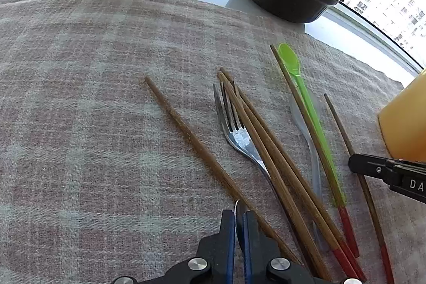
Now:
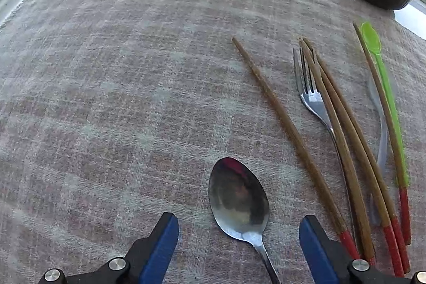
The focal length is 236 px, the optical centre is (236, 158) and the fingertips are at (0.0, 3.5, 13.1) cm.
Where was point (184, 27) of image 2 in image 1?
[91, 67]
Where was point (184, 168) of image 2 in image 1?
[119, 244]
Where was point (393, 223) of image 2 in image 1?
[340, 242]
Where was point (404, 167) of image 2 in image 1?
[338, 186]
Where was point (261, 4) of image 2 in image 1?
[172, 32]
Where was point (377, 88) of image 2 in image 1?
[301, 112]
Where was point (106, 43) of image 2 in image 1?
[7, 94]
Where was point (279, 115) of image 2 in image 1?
[207, 162]
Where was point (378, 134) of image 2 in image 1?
[308, 160]
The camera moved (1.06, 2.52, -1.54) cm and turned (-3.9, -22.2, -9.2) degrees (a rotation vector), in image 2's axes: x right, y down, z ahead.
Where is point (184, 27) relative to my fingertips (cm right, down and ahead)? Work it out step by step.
Match in image 1: (91, 67)
Lens distortion: too large to triangulate
Depth ≈ 18.9 cm
Right of the camera ≈ -4.8 cm
Down from the camera ≈ -12.0 cm
From the fingertips = (right, down, depth) - fingertips = (-4.8, -12.0, 18.9) - (0.0, 3.5, 13.1) = (-4.8, -15.5, 5.8) cm
If I closed now, would that point be between the fingertips? no
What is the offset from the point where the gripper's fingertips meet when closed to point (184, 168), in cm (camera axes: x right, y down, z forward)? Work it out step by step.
Match in image 1: (119, 244)
Lens distortion: too large to triangulate
Depth ≈ 14.7 cm
Right of the camera = (x - centre x) * depth / focal length = (184 - 236) * 14.7 / 236 = -3.2 cm
Down from the camera = (y - centre y) * depth / focal length = (168 - 158) * 14.7 / 236 = 0.6 cm
From the fingertips = (right, down, depth) - fingertips = (-3.2, 0.6, 14.7) - (0.0, 3.5, 13.1) = (-3.2, -2.9, 1.6) cm
If I closed now, would that point be between the fingertips? no
